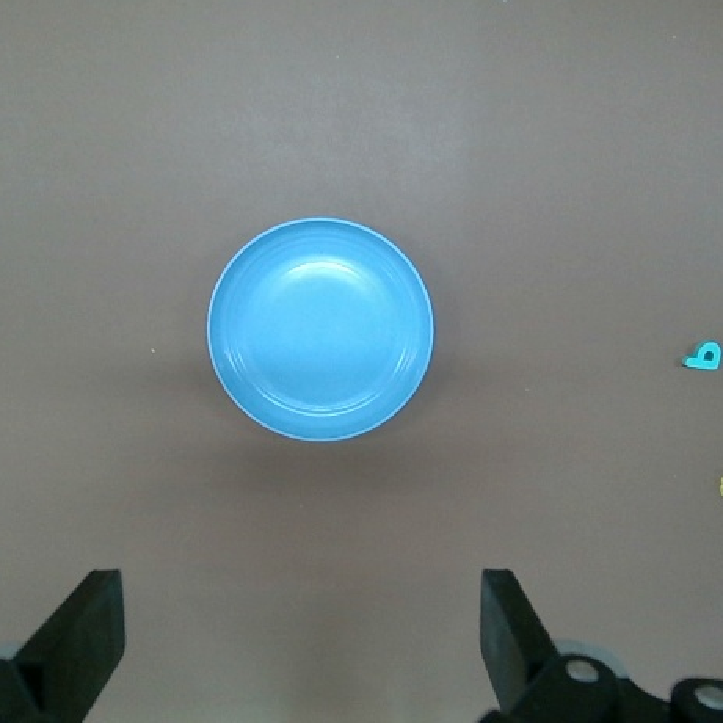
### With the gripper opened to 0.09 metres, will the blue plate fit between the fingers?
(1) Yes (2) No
(2)

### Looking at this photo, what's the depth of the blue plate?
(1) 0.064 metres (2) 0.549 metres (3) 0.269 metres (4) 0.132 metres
(2)

